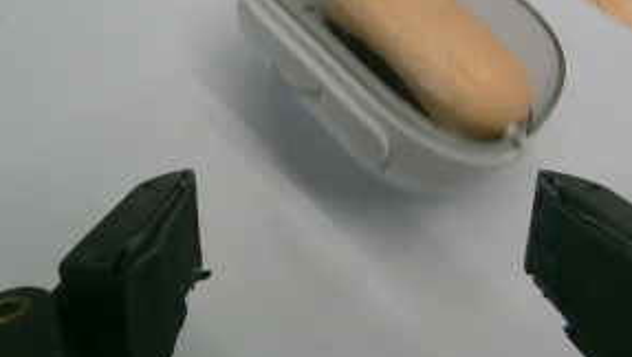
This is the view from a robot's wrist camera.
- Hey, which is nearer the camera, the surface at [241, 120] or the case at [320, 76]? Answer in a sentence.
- I'd say the case at [320, 76].
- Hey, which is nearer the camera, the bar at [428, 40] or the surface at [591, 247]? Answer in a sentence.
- I'd say the surface at [591, 247].
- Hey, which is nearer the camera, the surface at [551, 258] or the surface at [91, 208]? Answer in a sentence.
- I'd say the surface at [551, 258].
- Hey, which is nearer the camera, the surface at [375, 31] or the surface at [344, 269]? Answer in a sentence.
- I'd say the surface at [375, 31].
